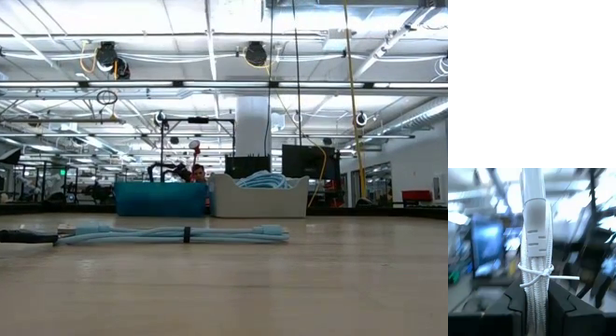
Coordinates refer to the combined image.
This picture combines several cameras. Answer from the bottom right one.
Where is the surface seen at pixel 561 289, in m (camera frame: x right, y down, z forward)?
(0.015, 0.020, 0.082)

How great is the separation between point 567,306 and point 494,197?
441.6cm

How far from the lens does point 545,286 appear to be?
8.2cm

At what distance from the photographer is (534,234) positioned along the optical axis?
0.281 ft

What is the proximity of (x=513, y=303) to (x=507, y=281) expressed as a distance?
1129 millimetres

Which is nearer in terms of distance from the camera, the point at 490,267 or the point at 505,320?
the point at 505,320

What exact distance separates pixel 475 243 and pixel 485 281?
31.7 cm

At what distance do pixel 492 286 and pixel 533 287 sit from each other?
113.2 centimetres

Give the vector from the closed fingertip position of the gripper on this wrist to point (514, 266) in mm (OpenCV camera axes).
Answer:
(-160, 113, 1247)

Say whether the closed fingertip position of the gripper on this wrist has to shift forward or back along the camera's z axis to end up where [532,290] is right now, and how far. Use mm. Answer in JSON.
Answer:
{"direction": "back", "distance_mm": 29}

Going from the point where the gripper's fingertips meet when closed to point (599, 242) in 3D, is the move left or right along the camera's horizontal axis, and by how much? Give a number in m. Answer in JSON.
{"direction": "right", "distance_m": 0.157}

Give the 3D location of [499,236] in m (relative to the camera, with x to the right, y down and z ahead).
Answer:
(-0.353, -0.171, 1.637)

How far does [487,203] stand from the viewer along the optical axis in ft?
13.292

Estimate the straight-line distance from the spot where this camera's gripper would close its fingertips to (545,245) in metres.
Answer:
0.035

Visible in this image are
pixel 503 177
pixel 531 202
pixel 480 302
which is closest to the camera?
pixel 531 202

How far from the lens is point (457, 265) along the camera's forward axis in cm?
432.2

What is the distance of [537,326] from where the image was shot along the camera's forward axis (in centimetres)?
7.6

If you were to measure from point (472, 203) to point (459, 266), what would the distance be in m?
1.883

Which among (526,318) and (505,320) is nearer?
(505,320)

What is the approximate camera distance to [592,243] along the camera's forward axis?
0.368 meters

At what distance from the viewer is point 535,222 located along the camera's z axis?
3.41 inches

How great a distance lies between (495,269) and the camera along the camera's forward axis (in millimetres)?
1339

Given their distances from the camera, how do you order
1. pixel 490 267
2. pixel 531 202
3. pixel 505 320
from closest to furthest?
pixel 505 320, pixel 531 202, pixel 490 267

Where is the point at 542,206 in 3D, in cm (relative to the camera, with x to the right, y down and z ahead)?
(0.6, -2.6, 8.7)

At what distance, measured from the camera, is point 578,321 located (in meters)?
0.049

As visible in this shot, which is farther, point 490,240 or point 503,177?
point 503,177
